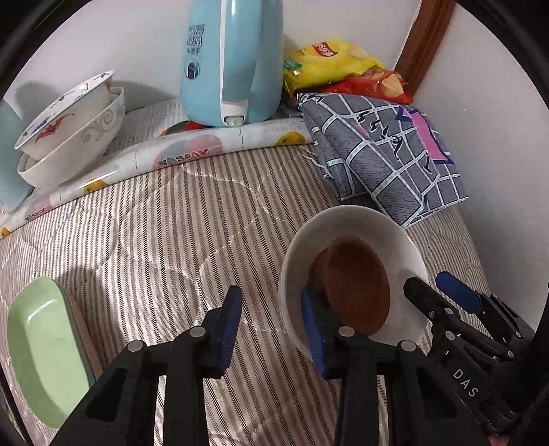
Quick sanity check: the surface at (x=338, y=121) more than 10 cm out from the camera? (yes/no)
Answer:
yes
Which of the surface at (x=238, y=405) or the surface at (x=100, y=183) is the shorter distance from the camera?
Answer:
The surface at (x=238, y=405), I think.
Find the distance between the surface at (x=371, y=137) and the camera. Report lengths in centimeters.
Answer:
The depth is 21.0 cm.
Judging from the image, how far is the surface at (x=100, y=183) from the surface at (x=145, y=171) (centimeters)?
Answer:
Around 6.1 cm, point to point.
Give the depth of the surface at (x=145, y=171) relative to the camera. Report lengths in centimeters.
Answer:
Roughly 19.9 cm.
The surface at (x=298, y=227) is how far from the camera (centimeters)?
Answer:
Close to 20.3 cm.
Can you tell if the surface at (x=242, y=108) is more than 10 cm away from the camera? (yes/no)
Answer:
yes
